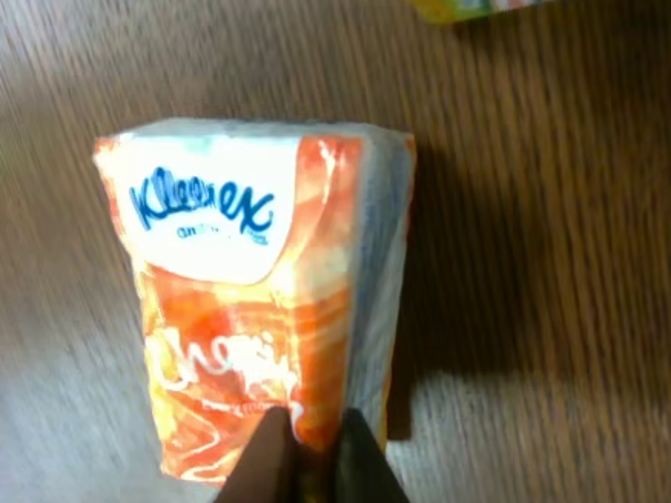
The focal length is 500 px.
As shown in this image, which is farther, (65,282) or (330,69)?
(65,282)

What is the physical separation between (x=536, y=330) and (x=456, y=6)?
0.190ft

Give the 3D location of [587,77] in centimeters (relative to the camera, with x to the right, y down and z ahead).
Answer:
(4.0, -2.7, 8.0)

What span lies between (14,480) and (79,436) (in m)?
0.057

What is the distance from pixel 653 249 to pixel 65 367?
0.162 metres

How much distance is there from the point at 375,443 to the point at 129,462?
114 mm

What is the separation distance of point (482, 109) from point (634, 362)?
0.052 metres

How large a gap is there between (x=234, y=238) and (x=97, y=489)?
140 millimetres

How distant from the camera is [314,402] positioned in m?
0.080

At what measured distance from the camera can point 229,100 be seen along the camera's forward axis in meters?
0.106

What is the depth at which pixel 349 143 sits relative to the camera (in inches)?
2.82

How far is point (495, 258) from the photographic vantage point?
9.3cm

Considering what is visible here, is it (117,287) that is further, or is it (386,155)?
(117,287)

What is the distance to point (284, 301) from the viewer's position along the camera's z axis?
0.079m

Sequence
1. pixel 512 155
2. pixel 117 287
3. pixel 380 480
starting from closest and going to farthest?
1. pixel 380 480
2. pixel 512 155
3. pixel 117 287

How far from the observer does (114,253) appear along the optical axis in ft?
0.435

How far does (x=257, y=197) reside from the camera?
0.077 m

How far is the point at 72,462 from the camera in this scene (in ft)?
0.559

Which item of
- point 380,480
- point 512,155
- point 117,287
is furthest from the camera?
point 117,287

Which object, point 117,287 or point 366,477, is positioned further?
point 117,287

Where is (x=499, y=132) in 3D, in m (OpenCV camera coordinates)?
(0.028, -0.021, 0.087)

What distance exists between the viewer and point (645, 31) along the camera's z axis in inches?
2.96

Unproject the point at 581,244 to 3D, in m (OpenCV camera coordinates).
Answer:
(0.042, -0.001, 0.087)
